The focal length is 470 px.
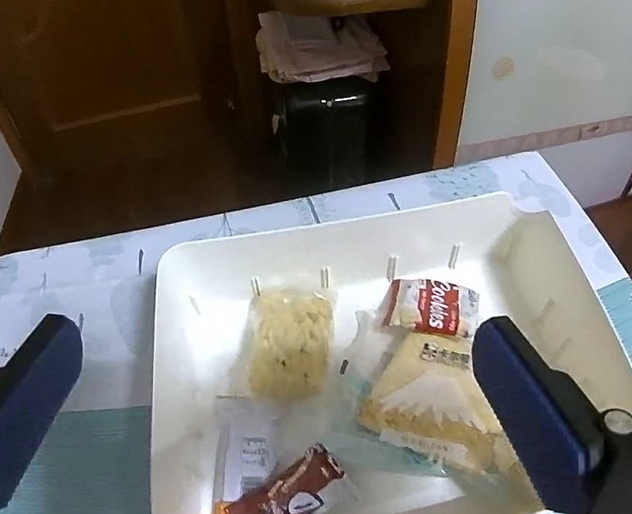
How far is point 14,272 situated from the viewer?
1.432ft

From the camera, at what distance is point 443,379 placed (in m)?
0.330

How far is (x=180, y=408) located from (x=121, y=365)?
0.100m

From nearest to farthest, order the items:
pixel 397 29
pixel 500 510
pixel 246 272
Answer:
pixel 500 510 → pixel 246 272 → pixel 397 29

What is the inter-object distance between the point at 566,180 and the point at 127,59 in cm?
134.3

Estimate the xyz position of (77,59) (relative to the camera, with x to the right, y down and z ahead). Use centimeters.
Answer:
(-72.9, -58.8, 119.7)

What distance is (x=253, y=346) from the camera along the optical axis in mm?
352

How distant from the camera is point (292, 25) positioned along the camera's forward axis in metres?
1.099

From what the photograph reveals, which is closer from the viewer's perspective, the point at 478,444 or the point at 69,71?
the point at 478,444

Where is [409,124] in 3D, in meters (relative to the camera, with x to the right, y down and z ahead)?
(0.215, -0.292, 1.010)

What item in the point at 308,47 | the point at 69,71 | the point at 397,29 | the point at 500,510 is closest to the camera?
the point at 500,510

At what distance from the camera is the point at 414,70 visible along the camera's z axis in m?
0.902

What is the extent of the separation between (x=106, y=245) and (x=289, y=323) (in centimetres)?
23.0

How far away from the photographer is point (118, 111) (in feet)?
4.535

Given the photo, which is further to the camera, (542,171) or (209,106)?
(209,106)

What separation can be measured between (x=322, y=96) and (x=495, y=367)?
3.395 ft

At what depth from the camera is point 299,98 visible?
1051 mm

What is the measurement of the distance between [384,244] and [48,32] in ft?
4.215

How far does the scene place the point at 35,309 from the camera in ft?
1.340

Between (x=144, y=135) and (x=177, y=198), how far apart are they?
0.898 ft

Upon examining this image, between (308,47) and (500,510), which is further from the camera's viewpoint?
(308,47)

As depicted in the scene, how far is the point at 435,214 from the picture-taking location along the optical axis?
0.363 m

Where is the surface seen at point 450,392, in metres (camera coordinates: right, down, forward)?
(0.099, 0.101, 0.324)
